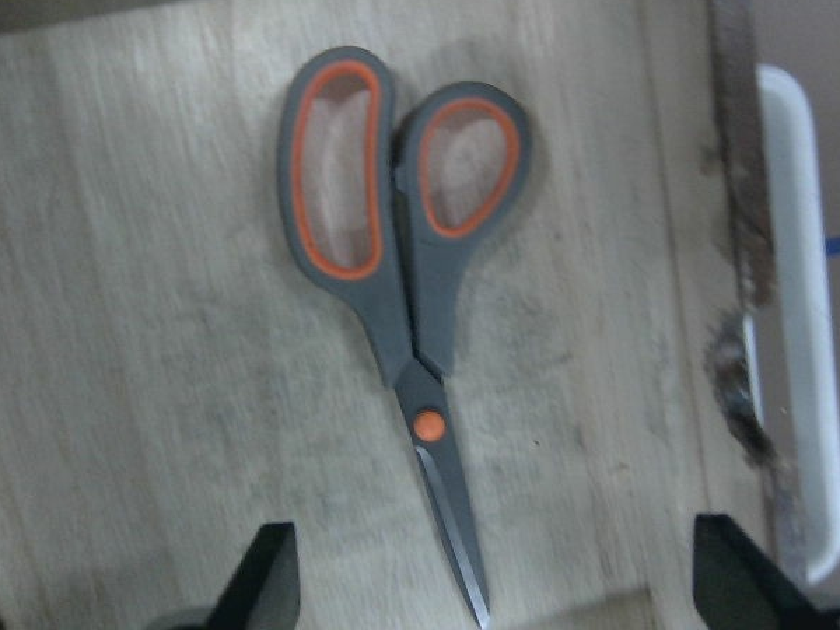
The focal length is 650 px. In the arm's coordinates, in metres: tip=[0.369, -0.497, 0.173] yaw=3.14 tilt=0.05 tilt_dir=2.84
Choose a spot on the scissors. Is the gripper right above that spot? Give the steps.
Scissors: at (401, 287)
Where the gripper would land: (469, 442)
Gap right in the image ≈ -0.021 m
Gap up in the image ≈ 0.055 m
Image right, in the arm's axes = (cos(yaw), sin(yaw)) = (cos(3.14), sin(3.14)) = (-1.000, 0.002)
Image up, in the arm's axes = (-sin(yaw), cos(yaw)) = (-0.002, -1.000)
Move = gap right × image right + gap up × image up = -0.021 × (-1.000, 0.002) + 0.055 × (-0.002, -1.000) = (0.021, -0.055) m
Target = tip + move = (0.369, -0.497) + (0.021, -0.055) = (0.390, -0.552) m
Length of the move = √(0.021² + (-0.055)²) = 0.059 m
Lined up (within 0.02 m)? 0.059 ≥ 0.02, so no
